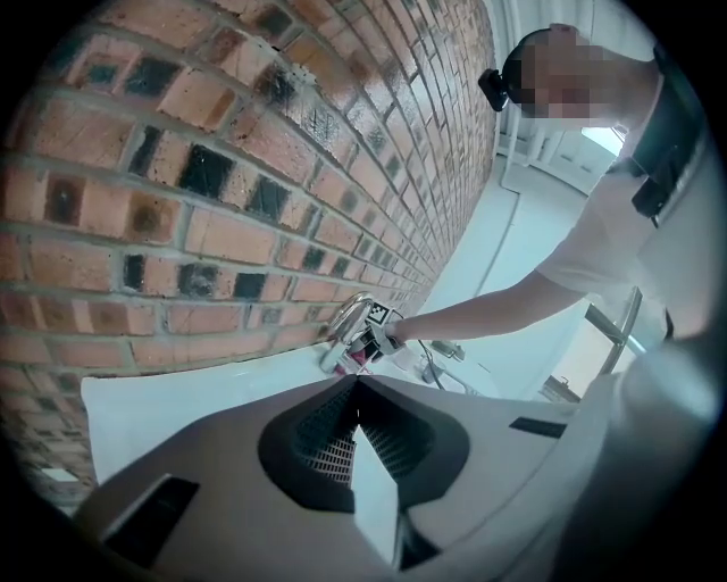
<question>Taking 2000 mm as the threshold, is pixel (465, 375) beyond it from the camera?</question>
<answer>No</answer>
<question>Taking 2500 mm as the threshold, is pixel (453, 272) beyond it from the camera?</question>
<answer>No</answer>
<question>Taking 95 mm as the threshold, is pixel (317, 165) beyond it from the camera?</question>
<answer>Yes</answer>
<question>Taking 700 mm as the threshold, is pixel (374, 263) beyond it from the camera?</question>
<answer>No</answer>
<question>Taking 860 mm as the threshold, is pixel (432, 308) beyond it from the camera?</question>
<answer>Yes</answer>
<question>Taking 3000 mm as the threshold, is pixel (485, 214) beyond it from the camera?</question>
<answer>No</answer>
